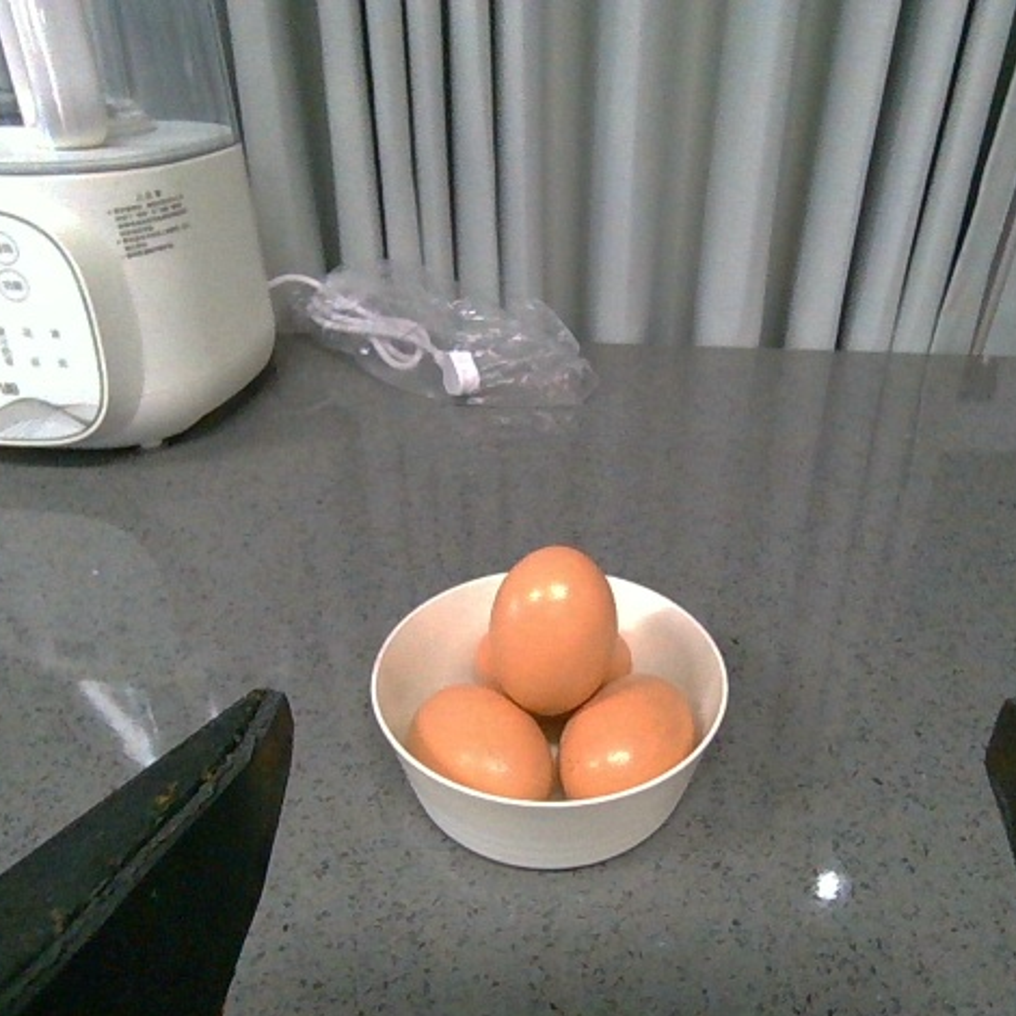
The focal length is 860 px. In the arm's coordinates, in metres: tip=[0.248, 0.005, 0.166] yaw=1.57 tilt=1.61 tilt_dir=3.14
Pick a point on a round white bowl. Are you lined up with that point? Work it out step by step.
Round white bowl: at (550, 811)
Spot straight below the gripper: below the picture
Offset right in the picture ≈ -0.012 m
Offset up in the picture ≈ 0.101 m
Picture right, in the arm's axes = (cos(yaw), sin(yaw)) = (cos(1.57), sin(1.57)) = (0.001, 1.000)
Picture up, in the arm's axes = (-sin(yaw), cos(yaw)) = (-1.000, 0.001)
Move = offset right × picture right + offset up × picture up = -0.012 × (0.001, 1.000) + 0.101 × (-1.000, 0.001) = (-0.101, -0.012) m
New position = tip + move = (0.248, 0.005) + (-0.101, -0.012) = (0.147, -0.007) m
Distance to move = √((-0.101)² + (-0.012)²) = 0.102 m
Lined up (within 0.02 m)? 0.102 ≥ 0.02, so no
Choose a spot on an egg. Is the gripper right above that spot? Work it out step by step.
Egg: at (552, 627)
Spot straight below the gripper: below the picture
Offset right in the picture ≈ -0.011 m
Offset up in the picture ≈ 0.151 m
Picture right, in the arm's axes = (cos(yaw), sin(yaw)) = (cos(1.57), sin(1.57)) = (0.001, 1.000)
Picture up, in the arm's axes = (-sin(yaw), cos(yaw)) = (-1.000, 0.001)
Move = offset right × picture right + offset up × picture up = -0.011 × (0.001, 1.000) + 0.151 × (-1.000, 0.001) = (-0.151, -0.011) m
New position = tip + move = (0.248, 0.005) + (-0.151, -0.011) = (0.097, -0.006) m
Distance to move = √((-0.151)² + (-0.011)²) = 0.151 m
Lined up (within 0.02 m)? 0.151 ≥ 0.02, so no
